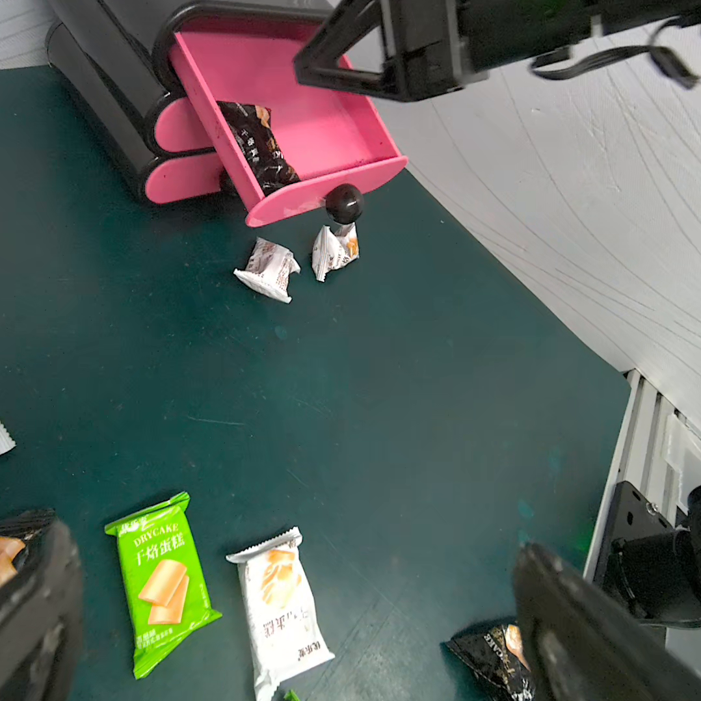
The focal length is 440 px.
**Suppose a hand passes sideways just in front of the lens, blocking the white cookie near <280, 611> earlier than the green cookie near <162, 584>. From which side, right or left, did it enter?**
right

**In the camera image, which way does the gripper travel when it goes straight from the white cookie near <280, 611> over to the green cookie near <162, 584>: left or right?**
left

